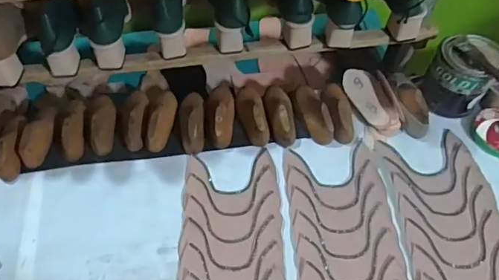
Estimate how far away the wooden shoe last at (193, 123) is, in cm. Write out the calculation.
Endpoints: (190, 93), (194, 154)
Actual size ≈ 11.7 cm
Apparent size = √((194 - 190)² + (154 - 93)²) = 61 px
Focal length ≈ 430 px
Depth = focal length × actual size / apparent size = 430 × 11.7 / 61 = 82.5 cm
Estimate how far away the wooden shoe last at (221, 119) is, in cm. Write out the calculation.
Endpoints: (223, 81), (223, 148)
Actual size ≈ 13.0 cm
Apparent size = 148 - 81 = 67 px
Depth = focal length × actual size / apparent size = 430 × 13.0 / 67 = 83.4 cm
